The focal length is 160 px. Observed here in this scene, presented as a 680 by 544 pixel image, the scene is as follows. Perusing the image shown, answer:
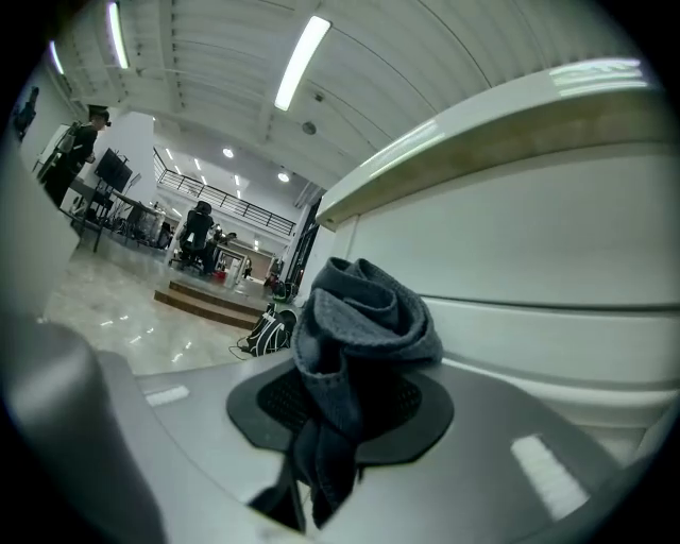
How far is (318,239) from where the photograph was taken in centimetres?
376.2

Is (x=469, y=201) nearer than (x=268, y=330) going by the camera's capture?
Yes

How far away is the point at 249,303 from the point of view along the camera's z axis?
1.960 meters

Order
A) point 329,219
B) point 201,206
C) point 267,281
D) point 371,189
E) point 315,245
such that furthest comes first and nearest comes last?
1. point 267,281
2. point 315,245
3. point 201,206
4. point 329,219
5. point 371,189

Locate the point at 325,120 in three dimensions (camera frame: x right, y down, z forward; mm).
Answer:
(-207, -1995, 1677)

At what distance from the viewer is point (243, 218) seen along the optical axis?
612.5 centimetres

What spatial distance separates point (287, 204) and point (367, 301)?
7717 millimetres

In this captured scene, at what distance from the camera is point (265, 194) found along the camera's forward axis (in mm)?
6237

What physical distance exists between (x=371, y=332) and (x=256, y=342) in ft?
4.145

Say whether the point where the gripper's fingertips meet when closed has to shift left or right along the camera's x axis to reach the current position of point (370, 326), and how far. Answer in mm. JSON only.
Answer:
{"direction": "right", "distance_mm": 22}

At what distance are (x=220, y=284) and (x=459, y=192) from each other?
2967mm

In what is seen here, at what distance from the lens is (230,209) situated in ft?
19.239

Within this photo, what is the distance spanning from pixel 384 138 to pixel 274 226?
604.3cm

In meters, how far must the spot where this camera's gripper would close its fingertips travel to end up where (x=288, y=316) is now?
1.238

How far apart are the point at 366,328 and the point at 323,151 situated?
2.907 meters

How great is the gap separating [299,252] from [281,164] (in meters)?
3.903

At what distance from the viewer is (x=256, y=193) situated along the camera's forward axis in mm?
6099

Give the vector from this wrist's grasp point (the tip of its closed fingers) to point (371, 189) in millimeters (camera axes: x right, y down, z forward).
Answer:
(36, -130, 37)

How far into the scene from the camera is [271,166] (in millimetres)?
5245

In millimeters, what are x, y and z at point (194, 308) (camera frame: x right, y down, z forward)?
(-1554, 422, 1319)

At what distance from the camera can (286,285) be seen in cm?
290.1

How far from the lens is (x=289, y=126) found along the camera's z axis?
184.5cm

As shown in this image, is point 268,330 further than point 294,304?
No

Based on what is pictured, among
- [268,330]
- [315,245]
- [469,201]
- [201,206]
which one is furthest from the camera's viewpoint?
[315,245]

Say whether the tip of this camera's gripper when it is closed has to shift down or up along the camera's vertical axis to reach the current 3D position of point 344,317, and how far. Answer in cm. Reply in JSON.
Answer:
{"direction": "up", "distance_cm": 2.7}

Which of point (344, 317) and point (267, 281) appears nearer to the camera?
point (344, 317)

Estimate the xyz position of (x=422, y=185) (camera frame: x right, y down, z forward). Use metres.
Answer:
(0.066, -0.068, 0.113)
